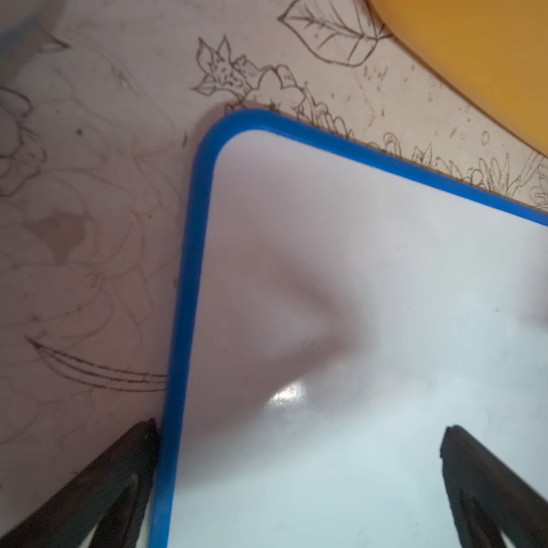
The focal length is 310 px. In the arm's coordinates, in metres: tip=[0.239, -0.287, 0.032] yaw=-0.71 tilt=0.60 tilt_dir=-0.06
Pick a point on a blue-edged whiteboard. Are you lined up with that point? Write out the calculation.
Blue-edged whiteboard: pixel (393, 307)
Spot straight below the gripper: (272, 406)
Error right in the image ~ 0.057 m
Error up in the image ~ 0.029 m
Image right, in the arm's axes = (cos(yaw), sin(yaw)) = (cos(-0.71), sin(-0.71)) = (0.758, -0.652)
Image up, in the arm's axes = (-sin(yaw), cos(yaw)) = (0.652, 0.758)
Move = error right * image right + error up * image up = 0.057 * (0.758, -0.652) + 0.029 * (0.652, 0.758) = (0.062, -0.015) m
New position = tip + move = (0.239, -0.287) + (0.062, -0.015) = (0.301, -0.302) m
Distance to move = sqrt(0.062**2 + (-0.015)**2) = 0.064 m
Lined up (within 0.02 m)? 0.064 >= 0.02, so no
